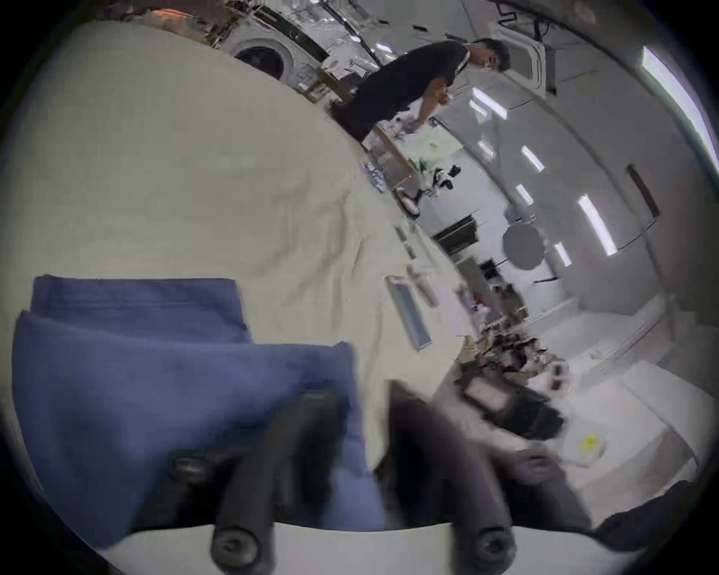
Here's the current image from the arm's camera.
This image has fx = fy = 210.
what depth is the spot at 185,226 at
(Unit: millimetres) Digits only. -> 133
what depth is the spot at 388,211 at
(Unit: millimetres) Digits only. -> 691
what depth is the spot at 271,264 at
(Unit: millimetres) Digits only. -> 197
